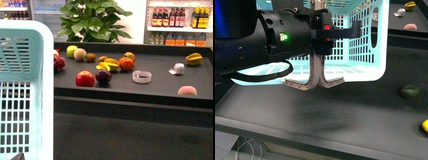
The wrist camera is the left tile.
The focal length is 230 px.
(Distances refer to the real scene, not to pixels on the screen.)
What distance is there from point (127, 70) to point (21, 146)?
2.958 ft

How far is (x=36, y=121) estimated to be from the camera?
50.3cm

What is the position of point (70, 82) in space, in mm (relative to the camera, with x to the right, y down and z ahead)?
(-183, 17, 1186)

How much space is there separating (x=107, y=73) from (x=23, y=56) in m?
0.739

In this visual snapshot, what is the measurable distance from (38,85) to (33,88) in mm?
22

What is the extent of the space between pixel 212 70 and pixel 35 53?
1.118 m

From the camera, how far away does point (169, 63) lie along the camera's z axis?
1.389m

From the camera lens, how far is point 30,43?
39.2cm

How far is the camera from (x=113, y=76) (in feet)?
4.080

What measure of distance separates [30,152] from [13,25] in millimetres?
267

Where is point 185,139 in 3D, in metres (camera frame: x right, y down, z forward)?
(0.267, 0.200, 0.770)

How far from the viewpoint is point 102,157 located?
2.279ft

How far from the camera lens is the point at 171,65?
4.491 ft

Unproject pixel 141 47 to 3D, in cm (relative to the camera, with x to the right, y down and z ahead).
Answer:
(22.2, -20.7, 154.4)

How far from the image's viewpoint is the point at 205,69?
130.3cm

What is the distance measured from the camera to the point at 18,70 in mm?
480

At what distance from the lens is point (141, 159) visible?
2.252ft
